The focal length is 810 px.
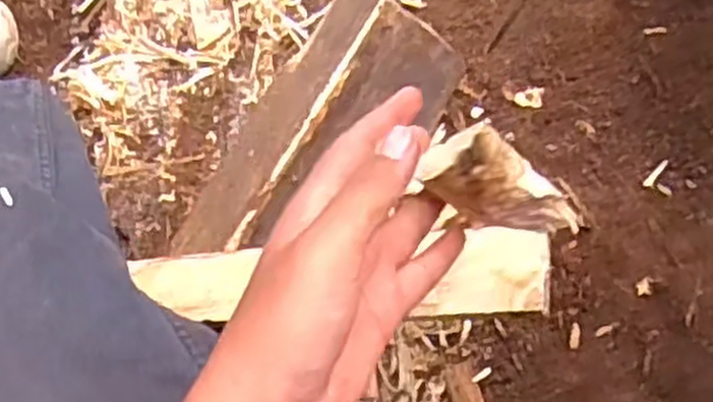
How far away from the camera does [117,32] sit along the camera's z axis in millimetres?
732

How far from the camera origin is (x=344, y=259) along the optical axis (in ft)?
0.999

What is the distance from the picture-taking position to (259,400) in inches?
11.90

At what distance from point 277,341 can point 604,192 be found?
0.343m

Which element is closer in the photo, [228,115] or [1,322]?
[1,322]

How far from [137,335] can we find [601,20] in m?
0.404

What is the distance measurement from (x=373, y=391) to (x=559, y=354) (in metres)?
0.130

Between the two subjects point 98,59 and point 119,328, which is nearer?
point 119,328

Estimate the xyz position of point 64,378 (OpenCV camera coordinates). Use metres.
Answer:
(-0.154, 0.093, 0.424)

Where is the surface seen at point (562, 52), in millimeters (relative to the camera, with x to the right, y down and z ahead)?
(154, -111, 615)

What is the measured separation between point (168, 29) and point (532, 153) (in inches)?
13.42

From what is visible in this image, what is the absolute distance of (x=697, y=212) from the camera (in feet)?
1.817

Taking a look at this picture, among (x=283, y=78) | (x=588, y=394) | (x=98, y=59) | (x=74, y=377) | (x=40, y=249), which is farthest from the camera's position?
(x=98, y=59)

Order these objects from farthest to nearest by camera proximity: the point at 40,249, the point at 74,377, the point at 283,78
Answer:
the point at 283,78 > the point at 40,249 > the point at 74,377

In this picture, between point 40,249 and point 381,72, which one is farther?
point 381,72

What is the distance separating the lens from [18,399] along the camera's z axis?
0.410 metres

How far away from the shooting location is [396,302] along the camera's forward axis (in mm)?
375

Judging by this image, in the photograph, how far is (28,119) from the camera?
2.138 feet

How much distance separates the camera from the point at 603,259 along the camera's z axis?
556mm

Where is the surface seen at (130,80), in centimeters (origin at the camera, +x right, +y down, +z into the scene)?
(-19.8, -10.5, 71.2)

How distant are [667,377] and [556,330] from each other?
76 mm

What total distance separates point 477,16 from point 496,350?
0.855ft

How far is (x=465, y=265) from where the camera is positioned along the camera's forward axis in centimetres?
46.2
